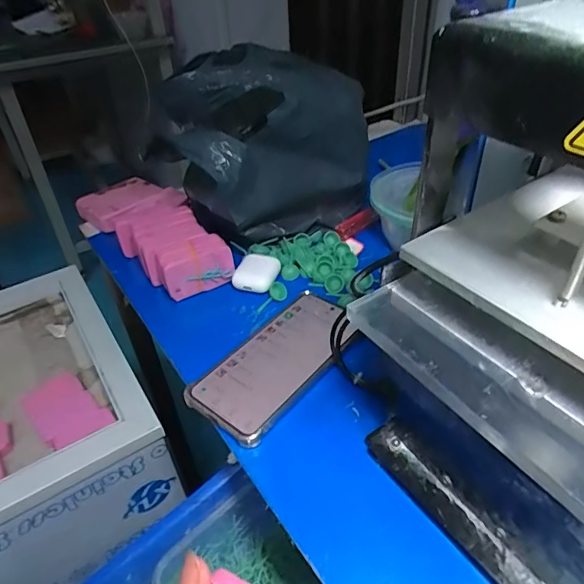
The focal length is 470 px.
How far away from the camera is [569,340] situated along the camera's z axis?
16.4 centimetres

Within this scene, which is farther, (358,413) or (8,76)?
(8,76)

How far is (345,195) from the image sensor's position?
0.561 m

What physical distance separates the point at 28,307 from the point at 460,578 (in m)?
0.736

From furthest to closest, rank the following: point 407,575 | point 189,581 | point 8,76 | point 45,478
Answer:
point 8,76 > point 45,478 > point 407,575 > point 189,581

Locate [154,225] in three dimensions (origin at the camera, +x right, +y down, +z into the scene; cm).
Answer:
(-15.1, -7.4, 51.3)

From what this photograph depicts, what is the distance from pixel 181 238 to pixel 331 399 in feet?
0.774

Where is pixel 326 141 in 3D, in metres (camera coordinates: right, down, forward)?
(0.037, -0.160, 0.493)

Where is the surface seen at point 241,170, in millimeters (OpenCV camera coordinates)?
(-49, -116, 447)

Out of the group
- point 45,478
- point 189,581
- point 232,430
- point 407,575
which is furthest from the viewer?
point 45,478

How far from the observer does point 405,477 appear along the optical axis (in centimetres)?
31.1

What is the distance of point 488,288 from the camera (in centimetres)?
18.6

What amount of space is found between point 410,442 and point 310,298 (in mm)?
176

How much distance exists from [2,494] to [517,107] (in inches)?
22.17

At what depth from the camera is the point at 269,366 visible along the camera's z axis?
1.266 ft

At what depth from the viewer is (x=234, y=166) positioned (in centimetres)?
44.2

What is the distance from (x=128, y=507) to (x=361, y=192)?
0.487m

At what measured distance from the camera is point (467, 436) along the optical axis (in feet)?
0.829

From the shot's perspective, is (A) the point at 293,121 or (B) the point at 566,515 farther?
(A) the point at 293,121

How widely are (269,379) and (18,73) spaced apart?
1450 mm

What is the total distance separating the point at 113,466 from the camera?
52.1 cm

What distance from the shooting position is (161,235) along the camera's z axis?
1.634ft
